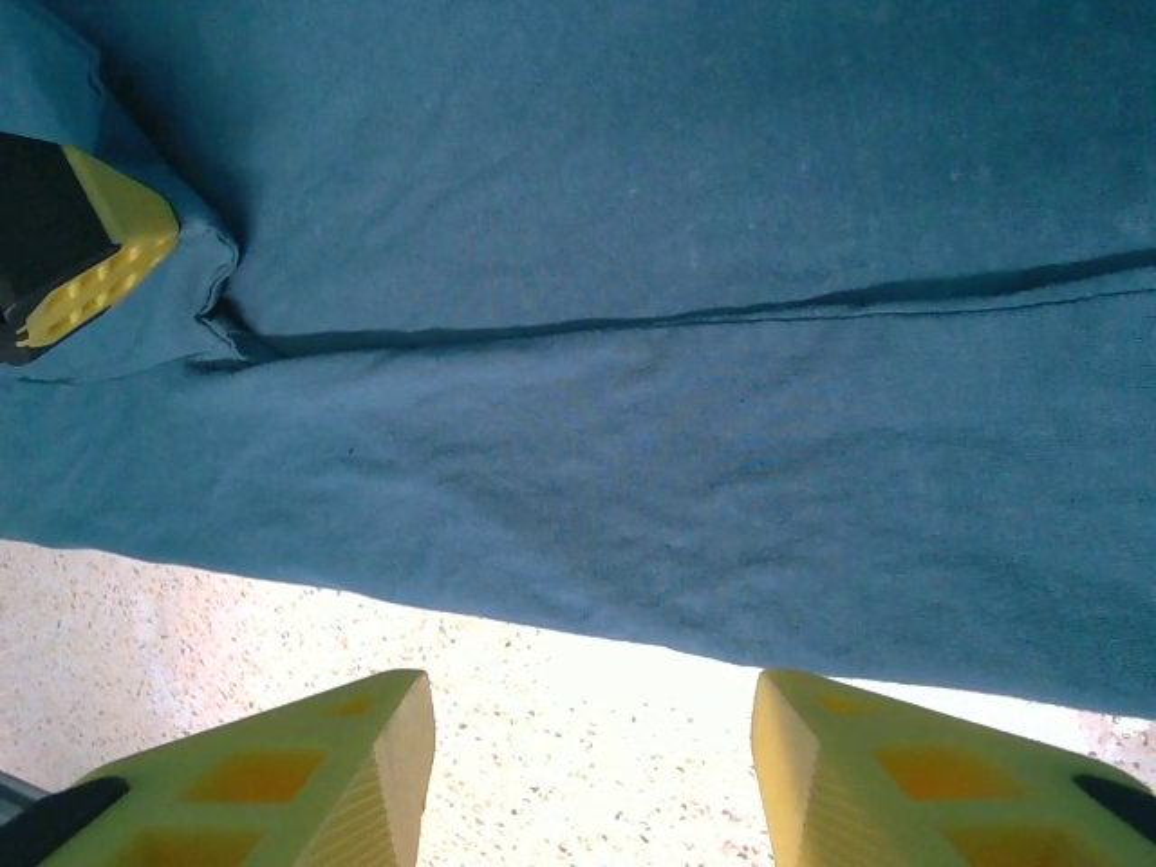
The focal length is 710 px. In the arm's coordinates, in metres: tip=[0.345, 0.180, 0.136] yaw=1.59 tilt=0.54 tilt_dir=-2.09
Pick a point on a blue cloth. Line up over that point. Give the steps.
Blue cloth: at (876, 470)
Spot straight below the gripper: (788, 485)
Gap right in the image ≈ 0.024 m
Gap up in the image ≈ 0.007 m
Image right, in the arm's axes = (cos(yaw), sin(yaw)) = (cos(1.59), sin(1.59)) = (-0.019, 1.000)
Image up, in the arm's axes = (-sin(yaw), cos(yaw)) = (-1.000, -0.019)
Move = gap right * image right + gap up * image up = 0.024 * (-0.019, 1.000) + 0.007 * (-1.000, -0.019) = (-0.007, 0.024) m
Target = tip + move = (0.345, 0.180) + (-0.007, 0.024) = (0.338, 0.204) m
Distance to move = sqrt((-0.007)^2 + 0.024^2) = 0.025 m
Lined up before moving (within 0.02 m)? 0.025 >= 0.02, so no
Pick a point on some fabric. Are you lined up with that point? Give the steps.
Fabric: at (55, 98)
Spot straight below the gripper: (788, 485)
Gap right in the image ≈ -0.279 m
Gap up in the image ≈ 0.133 m
Image right, in the arm's axes = (cos(yaw), sin(yaw)) = (cos(1.59), sin(1.59)) = (-0.019, 1.000)
Image up, in the arm's axes = (-sin(yaw), cos(yaw)) = (-1.000, -0.019)
Move = gap right * image right + gap up * image up = -0.279 * (-0.019, 1.000) + 0.133 * (-1.000, -0.019) = (-0.128, -0.282) m
Target = tip + move = (0.345, 0.180) + (-0.128, -0.282) = (0.217, -0.102) m
Distance to move = sqrt((-0.128)^2 + (-0.282)^2) = 0.310 m
Lined up (within 0.02 m)? 0.310 >= 0.02, so no
